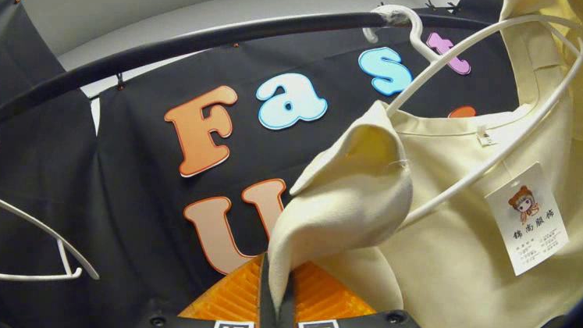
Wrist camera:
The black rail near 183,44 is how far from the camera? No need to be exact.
I'd estimate 15 centimetres.
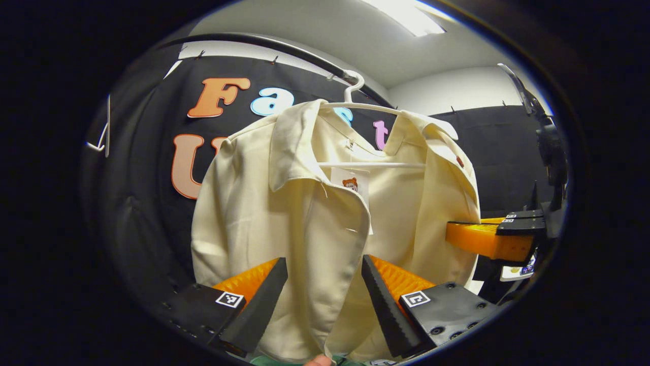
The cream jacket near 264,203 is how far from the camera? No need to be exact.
I'd estimate 17 centimetres.
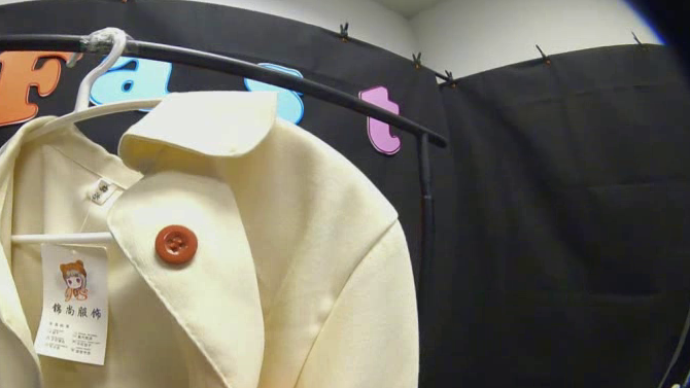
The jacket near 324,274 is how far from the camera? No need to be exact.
I'd estimate 16 centimetres.
